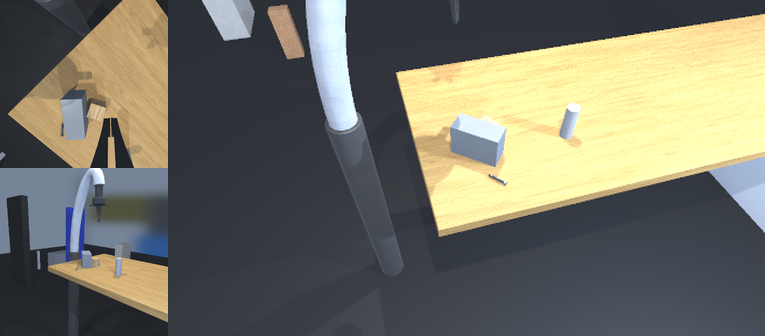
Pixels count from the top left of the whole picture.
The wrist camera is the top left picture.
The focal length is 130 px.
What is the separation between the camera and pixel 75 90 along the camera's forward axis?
403mm

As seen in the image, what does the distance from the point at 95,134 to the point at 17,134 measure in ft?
4.236

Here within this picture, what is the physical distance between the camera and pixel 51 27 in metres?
1.171

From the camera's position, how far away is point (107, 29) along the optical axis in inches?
13.95

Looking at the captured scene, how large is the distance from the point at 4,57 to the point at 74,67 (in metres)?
1.123

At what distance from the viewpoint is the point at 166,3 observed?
3.206ft

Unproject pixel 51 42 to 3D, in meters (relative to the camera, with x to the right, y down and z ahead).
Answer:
(-0.266, -0.356, 1.200)

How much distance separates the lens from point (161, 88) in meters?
0.368

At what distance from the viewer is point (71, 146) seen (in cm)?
46.0

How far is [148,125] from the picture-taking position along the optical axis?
15.82 inches

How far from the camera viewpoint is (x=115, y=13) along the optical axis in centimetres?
34.2

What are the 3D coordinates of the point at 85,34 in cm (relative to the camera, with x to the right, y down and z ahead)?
(1.6, -36.0, 97.3)

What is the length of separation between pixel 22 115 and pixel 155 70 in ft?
1.419

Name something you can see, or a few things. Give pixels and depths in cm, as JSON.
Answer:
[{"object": "bolt", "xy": [62, 129], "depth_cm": 44.0}, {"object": "block", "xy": [96, 109], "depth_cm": 36.7}]
